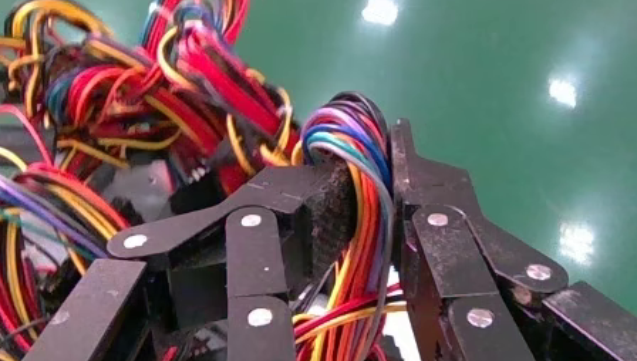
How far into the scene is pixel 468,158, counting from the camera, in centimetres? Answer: 165.5
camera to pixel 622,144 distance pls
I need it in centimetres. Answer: 180.9
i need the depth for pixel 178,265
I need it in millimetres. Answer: 113
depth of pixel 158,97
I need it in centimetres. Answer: 26.3
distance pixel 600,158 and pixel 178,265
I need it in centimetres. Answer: 184.7
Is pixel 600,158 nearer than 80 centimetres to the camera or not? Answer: no
